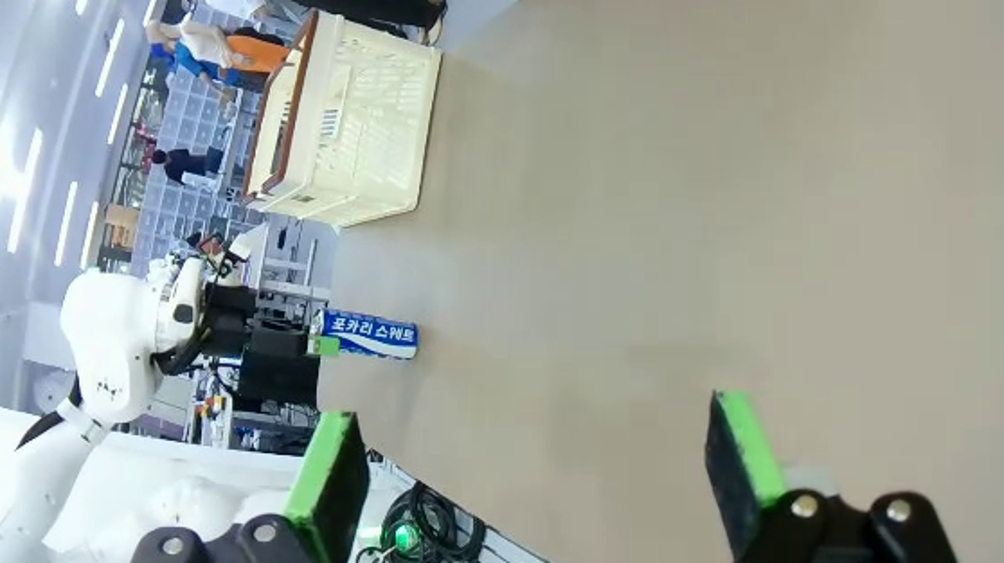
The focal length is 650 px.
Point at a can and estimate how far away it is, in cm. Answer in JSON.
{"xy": [371, 335], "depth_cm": 81.7}
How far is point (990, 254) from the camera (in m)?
0.261
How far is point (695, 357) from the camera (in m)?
0.429
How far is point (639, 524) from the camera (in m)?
0.431
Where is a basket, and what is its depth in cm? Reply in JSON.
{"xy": [351, 116], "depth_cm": 88.4}
